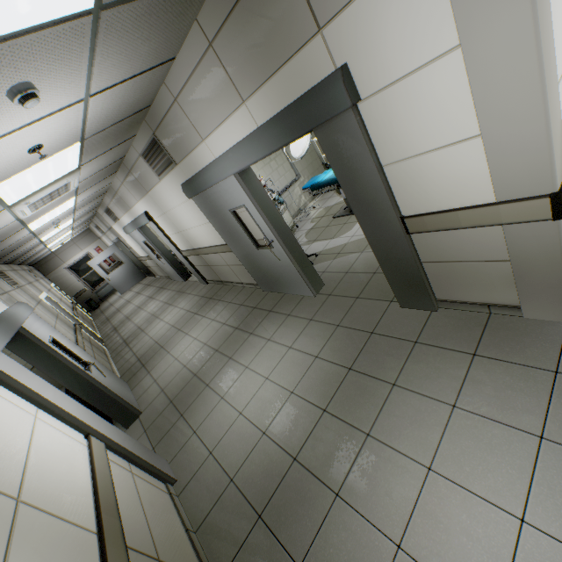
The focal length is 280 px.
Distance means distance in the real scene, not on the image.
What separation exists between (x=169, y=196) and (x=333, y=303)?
11.9ft

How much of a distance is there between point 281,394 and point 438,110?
2941 mm

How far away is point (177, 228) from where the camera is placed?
6.25 metres

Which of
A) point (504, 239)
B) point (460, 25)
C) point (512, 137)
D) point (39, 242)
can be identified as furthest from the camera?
point (39, 242)

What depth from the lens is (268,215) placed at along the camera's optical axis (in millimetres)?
3768

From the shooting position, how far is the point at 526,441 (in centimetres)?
179

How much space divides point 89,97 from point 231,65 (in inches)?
48.6

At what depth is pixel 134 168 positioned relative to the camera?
5367 mm

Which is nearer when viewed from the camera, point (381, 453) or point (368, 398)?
point (381, 453)

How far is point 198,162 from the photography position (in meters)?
3.86

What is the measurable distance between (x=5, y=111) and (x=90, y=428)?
257 centimetres

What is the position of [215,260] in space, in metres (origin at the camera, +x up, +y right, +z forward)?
(0.45, -1.44, 6.18)

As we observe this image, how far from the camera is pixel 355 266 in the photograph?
439cm

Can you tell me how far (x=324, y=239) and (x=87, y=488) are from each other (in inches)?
197

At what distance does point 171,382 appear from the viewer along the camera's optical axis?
4.75 meters

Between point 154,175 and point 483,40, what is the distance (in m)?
4.96

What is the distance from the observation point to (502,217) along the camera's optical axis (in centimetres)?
191

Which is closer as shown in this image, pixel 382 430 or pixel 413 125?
pixel 413 125

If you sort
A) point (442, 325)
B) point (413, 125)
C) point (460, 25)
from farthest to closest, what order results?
point (442, 325), point (413, 125), point (460, 25)

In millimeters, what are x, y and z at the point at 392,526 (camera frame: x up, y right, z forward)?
(-1595, 722, 1826)

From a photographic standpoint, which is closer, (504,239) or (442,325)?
(504,239)

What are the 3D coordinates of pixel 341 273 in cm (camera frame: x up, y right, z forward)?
(12, 95, 445)

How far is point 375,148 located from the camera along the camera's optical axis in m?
2.18
